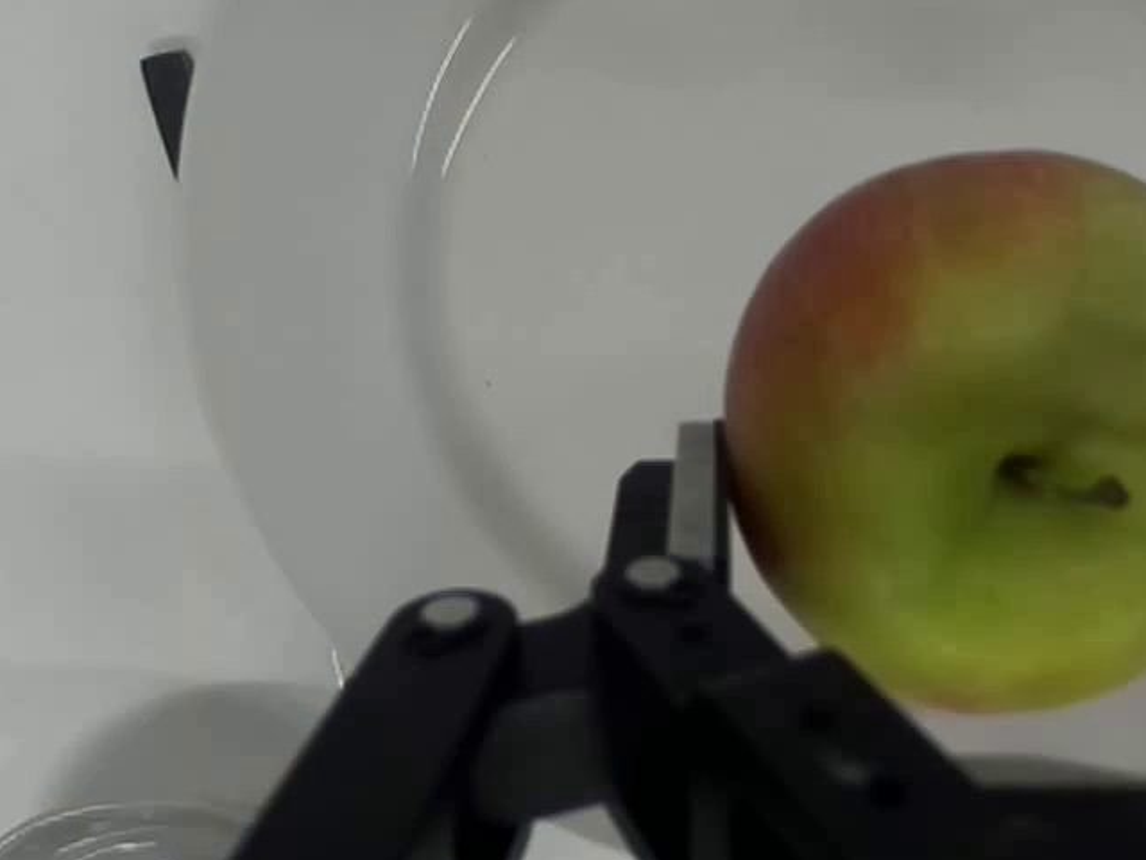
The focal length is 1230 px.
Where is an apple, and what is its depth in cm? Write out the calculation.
Location: (1005, 414)
Endpoints: (979, 155), (1034, 709)
Size in the image = √((1034 - 979)² + (709 - 155)²) = 557 px
True size ≈ 6.5 cm
Distance from the camera = focal length × true size / size in the image = 1230 × 6.5 / 557 = 14.4 cm
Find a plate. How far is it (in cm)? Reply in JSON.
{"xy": [319, 233], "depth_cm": 24.6}
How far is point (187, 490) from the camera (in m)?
0.28
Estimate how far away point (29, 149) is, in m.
0.27
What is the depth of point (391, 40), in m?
0.24
